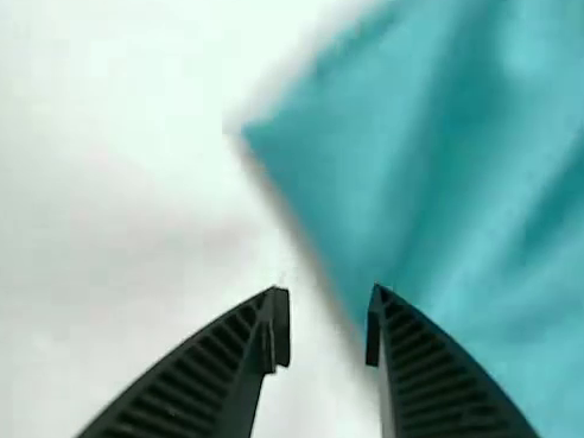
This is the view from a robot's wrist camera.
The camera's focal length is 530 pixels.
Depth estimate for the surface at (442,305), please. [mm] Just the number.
175

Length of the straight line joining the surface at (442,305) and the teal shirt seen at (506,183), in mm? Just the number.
45

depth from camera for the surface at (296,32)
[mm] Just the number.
162

